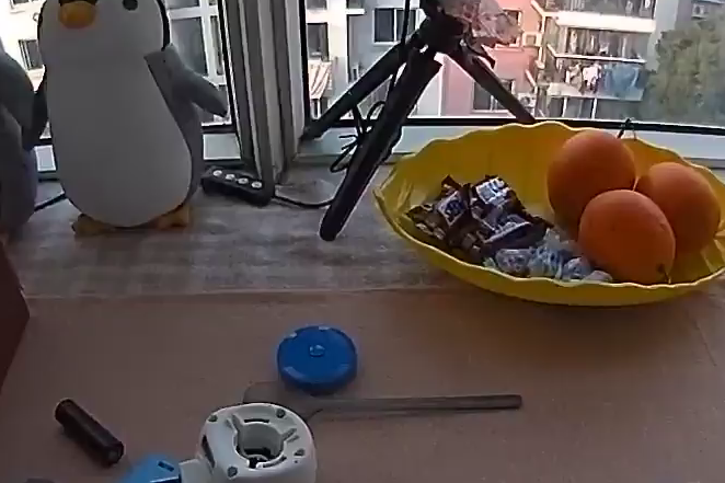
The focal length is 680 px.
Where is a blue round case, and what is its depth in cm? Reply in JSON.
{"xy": [317, 356], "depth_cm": 41.7}
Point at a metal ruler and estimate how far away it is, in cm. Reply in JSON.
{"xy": [423, 403], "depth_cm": 40.1}
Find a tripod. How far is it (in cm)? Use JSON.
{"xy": [423, 50], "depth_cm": 48.2}
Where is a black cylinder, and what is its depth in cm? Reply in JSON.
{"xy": [88, 429], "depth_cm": 37.1}
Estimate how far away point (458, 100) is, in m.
0.618
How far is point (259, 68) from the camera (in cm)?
53.0
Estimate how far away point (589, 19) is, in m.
0.587
